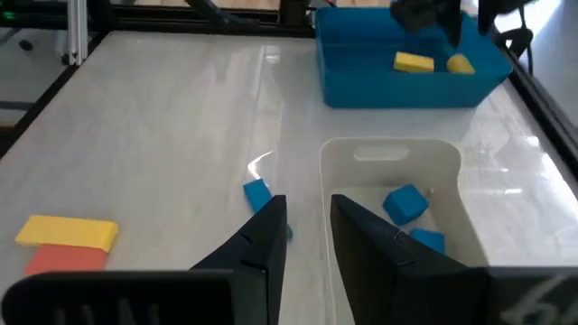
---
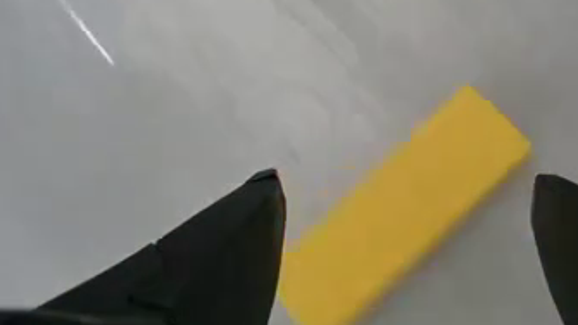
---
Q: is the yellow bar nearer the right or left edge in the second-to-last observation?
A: left
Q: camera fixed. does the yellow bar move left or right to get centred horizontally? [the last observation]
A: left
